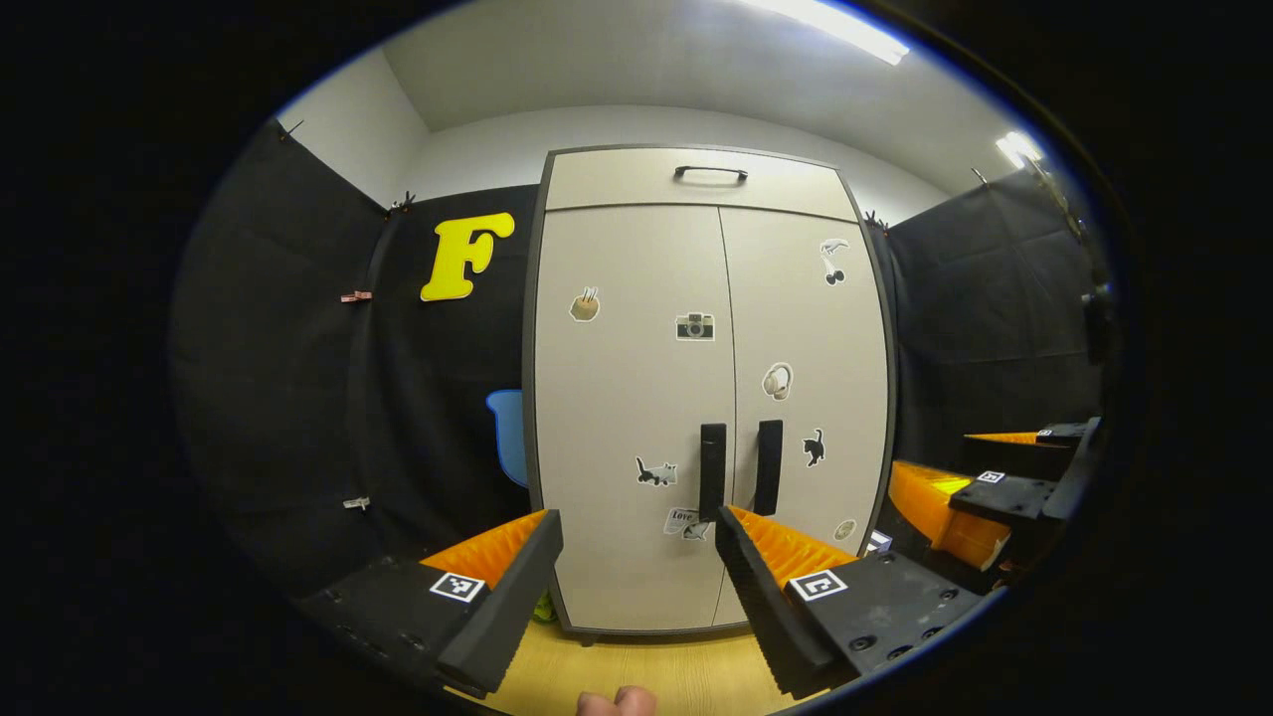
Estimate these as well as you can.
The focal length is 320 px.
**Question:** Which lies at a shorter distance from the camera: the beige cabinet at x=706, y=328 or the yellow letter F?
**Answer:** The nearer one is the beige cabinet.

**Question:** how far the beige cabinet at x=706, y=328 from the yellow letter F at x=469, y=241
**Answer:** Roughly 80.9 cm in a straight line.

